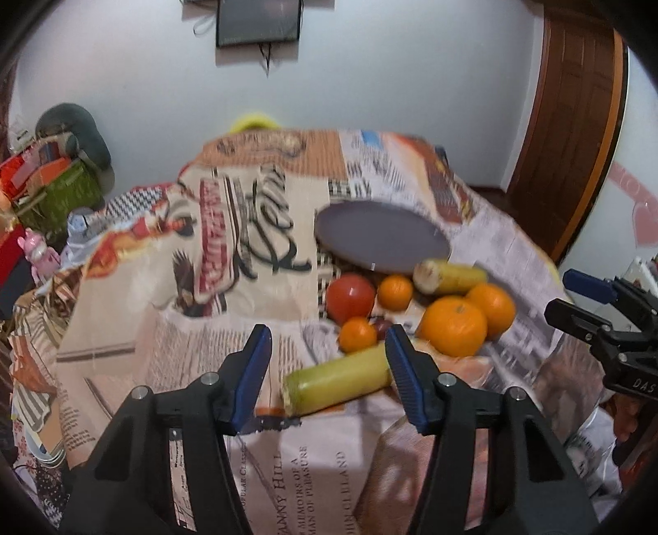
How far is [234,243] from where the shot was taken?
0.329 m

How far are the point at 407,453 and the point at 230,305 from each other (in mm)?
215

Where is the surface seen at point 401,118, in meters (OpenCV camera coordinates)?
(0.433, -0.895, 1.313)

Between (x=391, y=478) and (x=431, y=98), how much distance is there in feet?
5.718

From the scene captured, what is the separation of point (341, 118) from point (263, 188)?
111.8cm

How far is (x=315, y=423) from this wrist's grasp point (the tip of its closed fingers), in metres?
0.096

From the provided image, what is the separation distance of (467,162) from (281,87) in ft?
4.798

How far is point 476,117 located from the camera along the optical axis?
54.66 inches

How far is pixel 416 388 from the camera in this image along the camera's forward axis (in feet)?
0.233

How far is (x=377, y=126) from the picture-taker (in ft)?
4.352

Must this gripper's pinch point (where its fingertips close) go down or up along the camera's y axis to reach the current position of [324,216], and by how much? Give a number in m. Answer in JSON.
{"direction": "up", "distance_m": 0.105}

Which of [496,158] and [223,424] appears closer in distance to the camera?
[223,424]

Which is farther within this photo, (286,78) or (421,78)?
(421,78)

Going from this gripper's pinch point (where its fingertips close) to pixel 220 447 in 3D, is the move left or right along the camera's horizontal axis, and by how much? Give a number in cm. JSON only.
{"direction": "left", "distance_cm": 2.7}

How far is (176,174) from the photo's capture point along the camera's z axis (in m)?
1.176

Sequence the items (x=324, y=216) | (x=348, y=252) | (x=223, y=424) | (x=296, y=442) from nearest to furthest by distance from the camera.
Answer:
(x=223, y=424) < (x=296, y=442) < (x=348, y=252) < (x=324, y=216)

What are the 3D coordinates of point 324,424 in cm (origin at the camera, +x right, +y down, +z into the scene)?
(-0.4, 12.3, 16.8)

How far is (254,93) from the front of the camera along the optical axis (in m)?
1.028

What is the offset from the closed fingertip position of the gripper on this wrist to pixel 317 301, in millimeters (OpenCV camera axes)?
(-13, 4, 137)

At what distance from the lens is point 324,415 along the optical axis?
0.574 feet

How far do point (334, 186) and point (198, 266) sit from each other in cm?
30.0

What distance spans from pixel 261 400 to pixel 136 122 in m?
1.475

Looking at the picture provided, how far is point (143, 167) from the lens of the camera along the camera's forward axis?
3.481 ft

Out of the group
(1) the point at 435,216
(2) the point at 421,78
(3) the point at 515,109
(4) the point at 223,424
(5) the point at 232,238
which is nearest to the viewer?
(4) the point at 223,424

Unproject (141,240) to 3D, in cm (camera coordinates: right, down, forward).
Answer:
(-23.9, -3.2, 25.5)

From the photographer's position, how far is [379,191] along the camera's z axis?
1.528ft

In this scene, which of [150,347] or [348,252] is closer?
[150,347]
